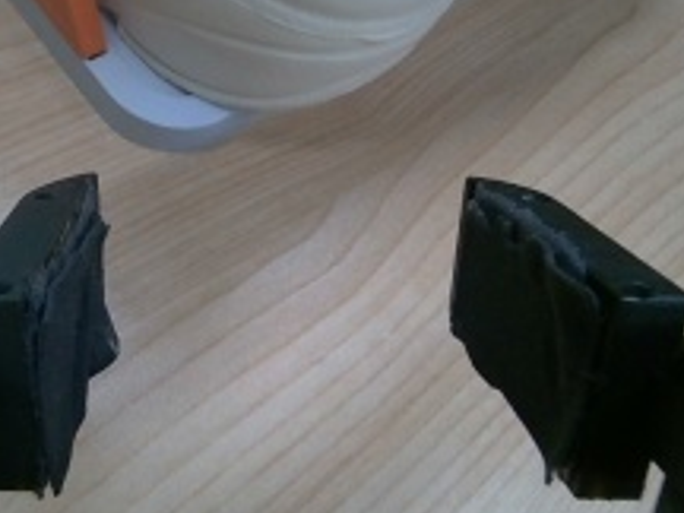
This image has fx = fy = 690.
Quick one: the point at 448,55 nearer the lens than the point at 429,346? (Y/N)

N

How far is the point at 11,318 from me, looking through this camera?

6.6 cm

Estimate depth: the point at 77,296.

8.3 cm

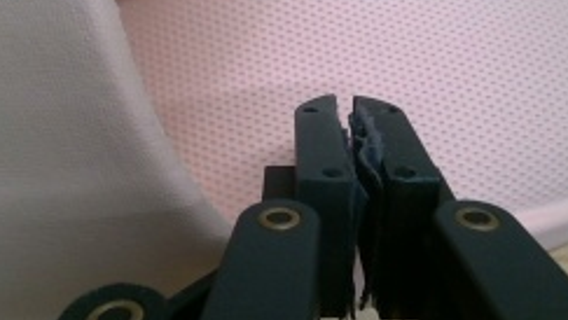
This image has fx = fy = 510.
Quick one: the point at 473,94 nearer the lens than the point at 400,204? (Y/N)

N

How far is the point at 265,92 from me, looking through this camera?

11.2 cm

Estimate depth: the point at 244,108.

11.1 cm

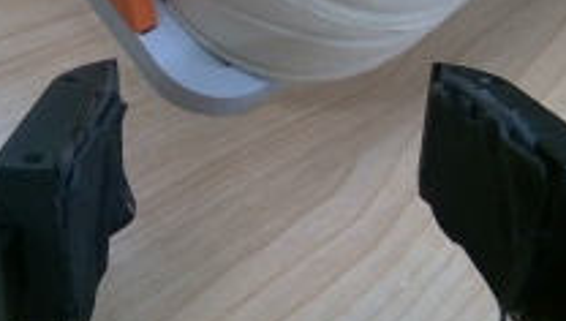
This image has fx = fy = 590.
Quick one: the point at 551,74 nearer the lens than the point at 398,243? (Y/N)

N

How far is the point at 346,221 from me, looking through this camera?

17.3 cm

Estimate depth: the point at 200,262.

15.5 cm

